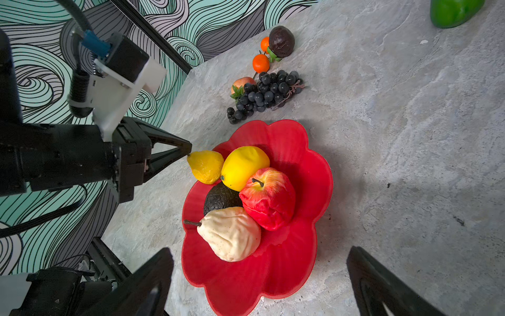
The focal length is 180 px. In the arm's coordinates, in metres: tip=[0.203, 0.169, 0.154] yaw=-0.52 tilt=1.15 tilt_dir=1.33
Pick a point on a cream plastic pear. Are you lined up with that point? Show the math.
Cream plastic pear: pixel (231, 232)
Where the gripper would land if lowered straight down: (314, 268)
Gap right in the picture ≈ -0.091 m
Gap up in the picture ≈ 0.039 m
Picture right, in the arm's axes = (cos(yaw), sin(yaw)) = (cos(-0.52), sin(-0.52)) = (0.868, -0.497)
Picture up, in the arm's axes = (-sin(yaw), cos(yaw)) = (0.497, 0.868)
Move = gap right · picture right + gap up · picture up = -0.091 · (0.868, -0.497) + 0.039 · (0.497, 0.868) = (-0.060, 0.079) m
Goal = tip + move = (0.203, 0.169) + (-0.060, 0.079) = (0.143, 0.248) m
Distance to move = √((-0.060)² + 0.079²) = 0.099 m
Lined up (within 0.02 m)? 0.099 ≥ 0.02, so no
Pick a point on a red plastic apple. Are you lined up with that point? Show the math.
Red plastic apple: pixel (269, 198)
Where the gripper would land if lowered straight down: (314, 268)
Gap right in the picture ≈ -0.036 m
Gap up in the picture ≈ 0.066 m
Picture right, in the arm's axes = (cos(yaw), sin(yaw)) = (cos(-0.52), sin(-0.52)) = (0.868, -0.497)
Picture up, in the arm's axes = (-sin(yaw), cos(yaw)) = (0.497, 0.868)
Move = gap right · picture right + gap up · picture up = -0.036 · (0.868, -0.497) + 0.066 · (0.497, 0.868) = (0.002, 0.075) m
Goal = tip + move = (0.203, 0.169) + (0.002, 0.075) = (0.205, 0.244) m
Distance to move = √(0.002² + 0.075²) = 0.075 m
Lined up (within 0.02 m)? 0.075 ≥ 0.02, so no
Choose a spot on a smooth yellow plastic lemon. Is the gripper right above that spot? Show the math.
Smooth yellow plastic lemon: pixel (243, 166)
Where the gripper would land if lowered straight down: (314, 268)
Gap right in the picture ≈ -0.073 m
Gap up in the picture ≈ 0.117 m
Picture right, in the arm's axes = (cos(yaw), sin(yaw)) = (cos(-0.52), sin(-0.52)) = (0.868, -0.497)
Picture up, in the arm's axes = (-sin(yaw), cos(yaw)) = (0.497, 0.868)
Move = gap right · picture right + gap up · picture up = -0.073 · (0.868, -0.497) + 0.117 · (0.497, 0.868) = (-0.005, 0.138) m
Goal = tip + move = (0.203, 0.169) + (-0.005, 0.138) = (0.198, 0.307) m
Distance to move = √((-0.005)² + 0.138²) = 0.138 m
Lined up (within 0.02 m)? 0.138 ≥ 0.02, so no
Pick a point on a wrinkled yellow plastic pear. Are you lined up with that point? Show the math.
Wrinkled yellow plastic pear: pixel (206, 166)
Where the gripper would land if lowered straight down: (314, 268)
Gap right in the picture ≈ -0.145 m
Gap up in the picture ≈ 0.138 m
Picture right, in the arm's axes = (cos(yaw), sin(yaw)) = (cos(-0.52), sin(-0.52)) = (0.868, -0.497)
Picture up, in the arm's axes = (-sin(yaw), cos(yaw)) = (0.497, 0.868)
Move = gap right · picture right + gap up · picture up = -0.145 · (0.868, -0.497) + 0.138 · (0.497, 0.868) = (-0.057, 0.192) m
Goal = tip + move = (0.203, 0.169) + (-0.057, 0.192) = (0.146, 0.361) m
Distance to move = √((-0.057)² + 0.192²) = 0.200 m
Lined up (within 0.02 m)? 0.200 ≥ 0.02, so no
